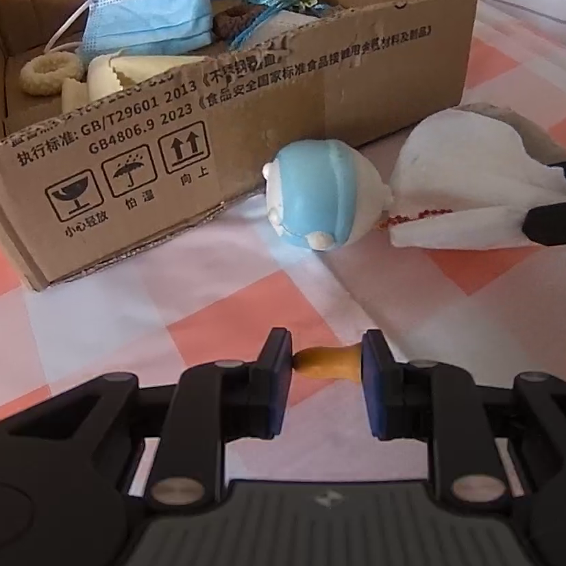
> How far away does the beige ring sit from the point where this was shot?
27.7cm.
